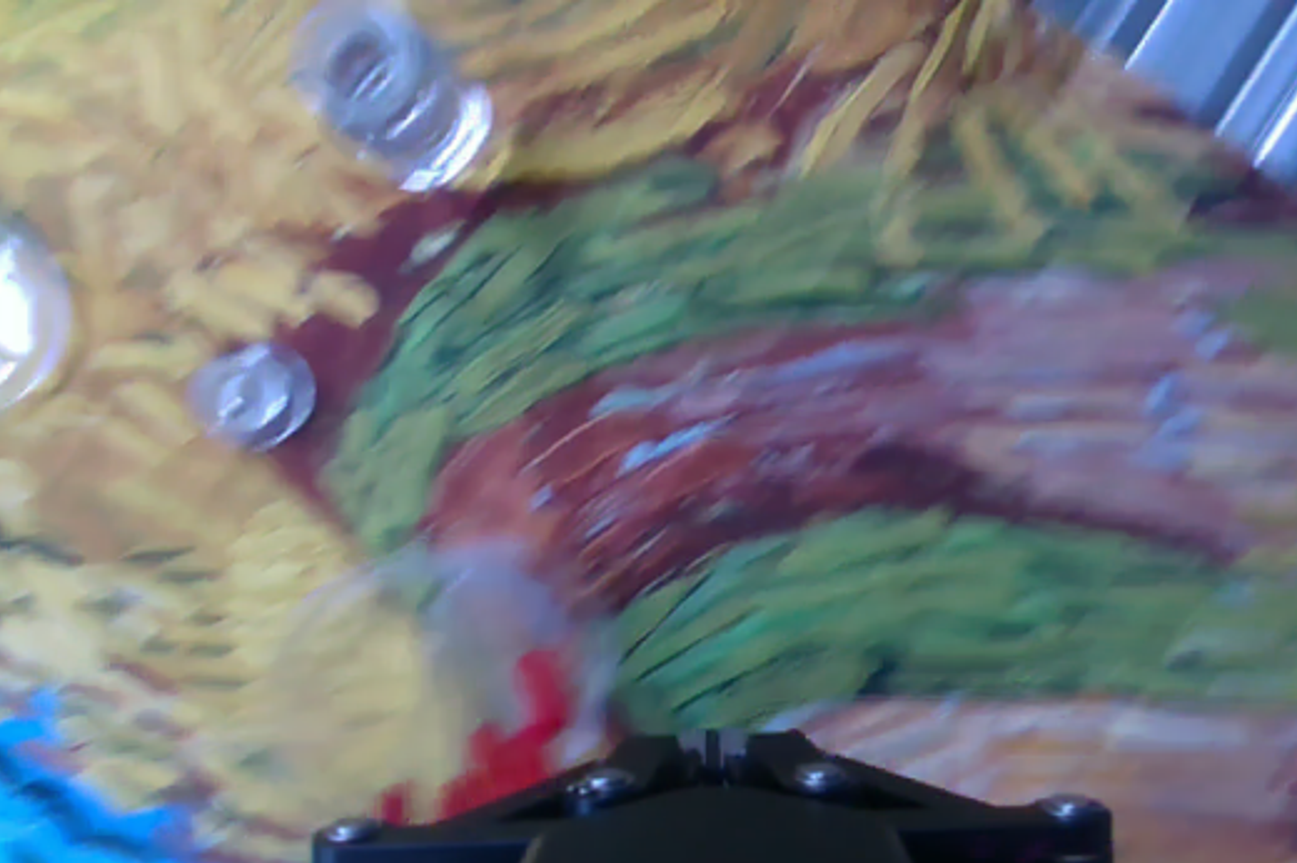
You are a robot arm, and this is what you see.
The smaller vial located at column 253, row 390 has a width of 4 cm.
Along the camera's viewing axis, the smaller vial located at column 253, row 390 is 41 cm out.
